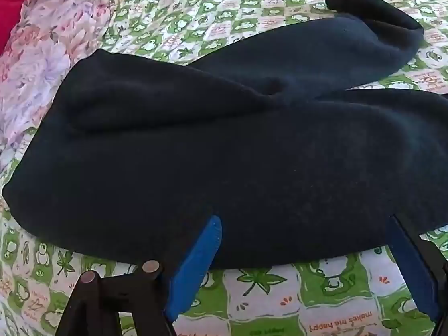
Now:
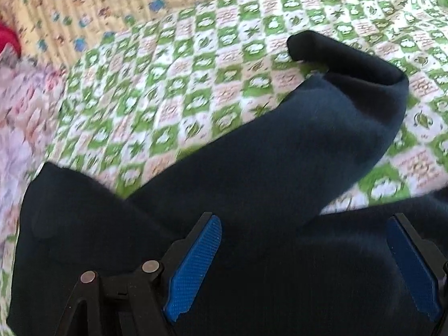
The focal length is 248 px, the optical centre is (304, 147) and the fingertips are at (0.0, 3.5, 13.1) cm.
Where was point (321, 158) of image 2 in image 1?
[349, 57]
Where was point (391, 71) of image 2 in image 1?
[411, 22]
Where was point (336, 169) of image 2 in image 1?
[360, 68]
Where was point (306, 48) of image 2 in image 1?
out of view
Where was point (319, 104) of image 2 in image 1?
[350, 26]
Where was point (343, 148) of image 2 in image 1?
[367, 56]
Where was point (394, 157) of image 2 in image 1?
[408, 72]
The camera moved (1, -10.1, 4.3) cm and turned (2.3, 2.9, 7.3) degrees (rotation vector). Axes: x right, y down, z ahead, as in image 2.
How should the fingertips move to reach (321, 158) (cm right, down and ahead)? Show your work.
Match in image 1: (349, 57)
Lens distortion: too large to triangulate
Estimated depth ≈ 21.0 cm
Right of the camera = (x - centre x) · depth / focal length = (321 - 304) · 21.0 / 248 = 1.4 cm
Down from the camera = (y - centre y) · depth / focal length = (158 - 147) · 21.0 / 248 = 0.9 cm
From the fingertips = (right, down, depth) - fingertips = (1.4, 0.9, 21.0) - (0.0, 3.5, 13.1) = (1.4, -2.6, 7.9) cm
Between the fingers? no
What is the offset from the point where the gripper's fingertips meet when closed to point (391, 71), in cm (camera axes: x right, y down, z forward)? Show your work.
Match in image 1: (411, 22)
Lens distortion: too large to triangulate
Estimated depth ≈ 28.4 cm
Right of the camera ≈ 10.9 cm
Down from the camera ≈ -9.4 cm
From the fingertips = (right, down, depth) - fingertips = (10.9, -9.4, 28.4) - (0.0, 3.5, 13.1) = (10.9, -12.9, 15.3) cm
Between the fingers? no
